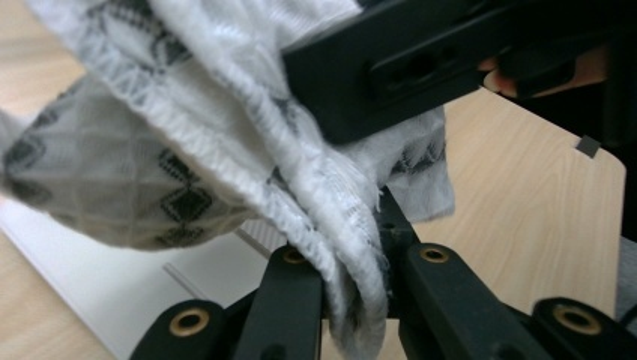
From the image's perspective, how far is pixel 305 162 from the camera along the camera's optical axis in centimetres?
6.9

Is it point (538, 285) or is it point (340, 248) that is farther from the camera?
point (538, 285)

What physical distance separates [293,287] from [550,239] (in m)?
0.280

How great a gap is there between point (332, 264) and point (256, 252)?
11.7 centimetres

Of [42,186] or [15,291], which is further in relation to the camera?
[15,291]

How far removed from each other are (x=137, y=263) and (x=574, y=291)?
0.283 metres

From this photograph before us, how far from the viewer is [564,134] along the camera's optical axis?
40.0cm

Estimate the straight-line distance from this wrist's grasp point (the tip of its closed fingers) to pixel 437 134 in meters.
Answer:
0.041

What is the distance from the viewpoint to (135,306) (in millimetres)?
146

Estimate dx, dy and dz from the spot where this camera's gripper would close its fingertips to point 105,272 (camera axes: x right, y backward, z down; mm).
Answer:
(-110, -39, 36)

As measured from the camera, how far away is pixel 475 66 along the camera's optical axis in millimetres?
91

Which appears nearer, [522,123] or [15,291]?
[15,291]

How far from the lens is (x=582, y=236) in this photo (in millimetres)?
275

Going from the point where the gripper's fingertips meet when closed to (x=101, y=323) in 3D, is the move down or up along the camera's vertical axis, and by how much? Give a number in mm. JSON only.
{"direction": "down", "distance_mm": 54}

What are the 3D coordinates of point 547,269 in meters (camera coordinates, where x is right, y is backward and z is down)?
(0.170, -0.240, 0.066)

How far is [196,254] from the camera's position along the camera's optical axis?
168 millimetres

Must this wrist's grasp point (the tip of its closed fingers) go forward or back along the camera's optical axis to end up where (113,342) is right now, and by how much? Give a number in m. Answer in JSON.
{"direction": "forward", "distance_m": 0.023}

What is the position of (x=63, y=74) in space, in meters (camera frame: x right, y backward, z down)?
(-0.205, -0.260, -0.085)

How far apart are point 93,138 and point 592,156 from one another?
1.569ft

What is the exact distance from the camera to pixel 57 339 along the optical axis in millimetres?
142

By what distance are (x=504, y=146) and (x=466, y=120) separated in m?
0.048

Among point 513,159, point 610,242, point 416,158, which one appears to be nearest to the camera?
point 416,158

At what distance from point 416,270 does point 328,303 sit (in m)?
0.020

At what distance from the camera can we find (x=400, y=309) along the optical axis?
75 millimetres

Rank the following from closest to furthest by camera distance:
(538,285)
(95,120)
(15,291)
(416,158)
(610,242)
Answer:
(95,120) < (416,158) < (15,291) < (538,285) < (610,242)

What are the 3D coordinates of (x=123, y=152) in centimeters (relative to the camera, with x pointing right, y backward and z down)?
(-3.9, -6.4, -0.6)

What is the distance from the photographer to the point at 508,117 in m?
0.394
